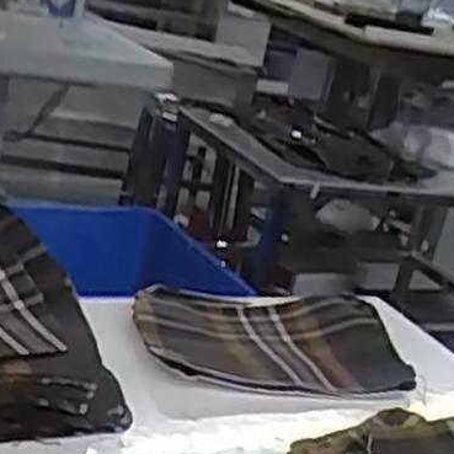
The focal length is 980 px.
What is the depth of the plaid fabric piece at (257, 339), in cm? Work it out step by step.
Endpoints: (139, 336), (397, 350)
True size ≈ 19.0 cm
Apparent size = √((397 - 139)² + (350 - 336)²) = 258 px
Depth = focal length · true size / apparent size = 980 · 19.0 / 258 = 72.2 cm
